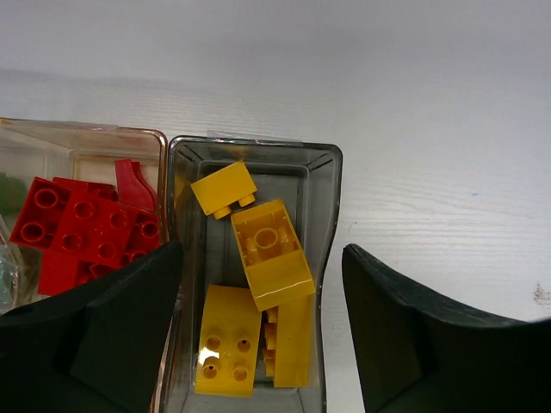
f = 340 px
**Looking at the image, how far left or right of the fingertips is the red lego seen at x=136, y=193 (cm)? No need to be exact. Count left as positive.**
7

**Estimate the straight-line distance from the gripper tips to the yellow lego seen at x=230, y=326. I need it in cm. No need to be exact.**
5

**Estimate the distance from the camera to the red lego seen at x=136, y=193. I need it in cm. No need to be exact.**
20

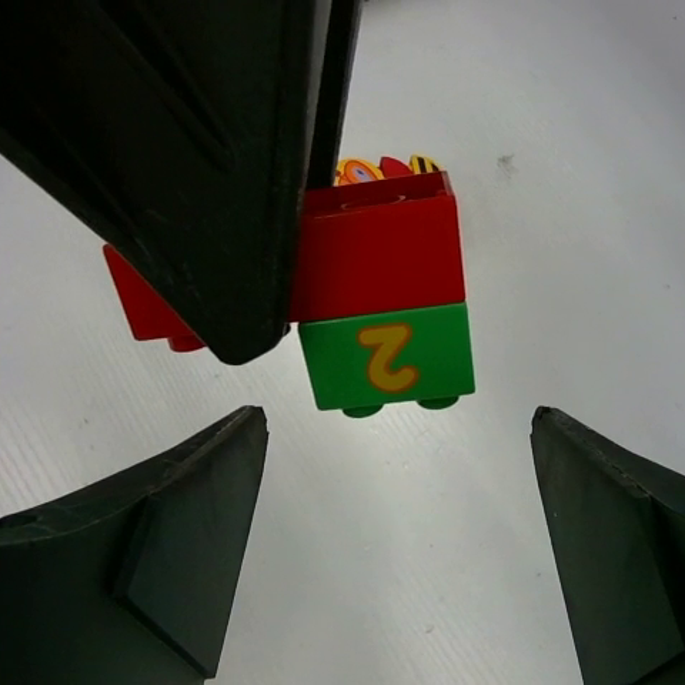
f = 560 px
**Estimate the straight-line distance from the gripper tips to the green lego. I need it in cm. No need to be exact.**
5

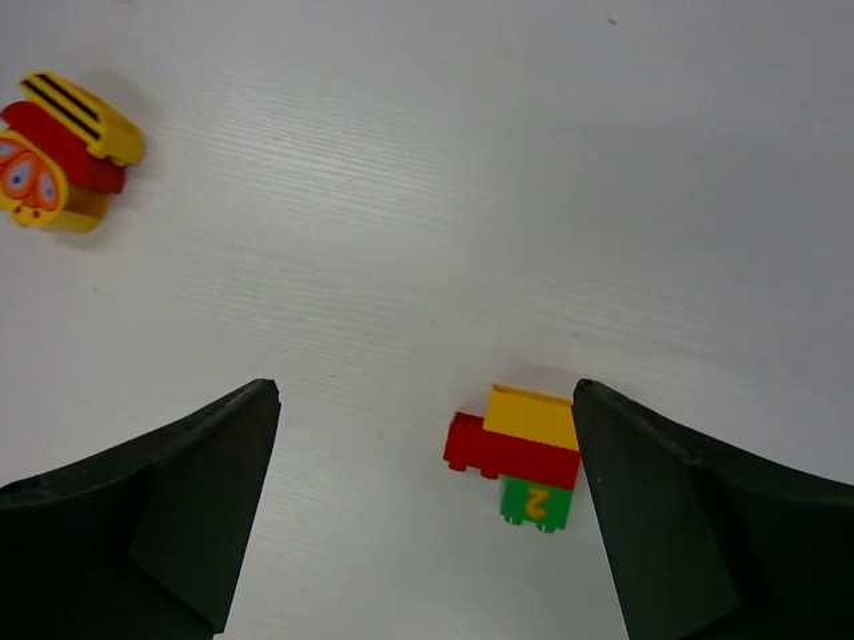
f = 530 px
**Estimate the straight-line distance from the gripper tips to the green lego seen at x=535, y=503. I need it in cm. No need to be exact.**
13

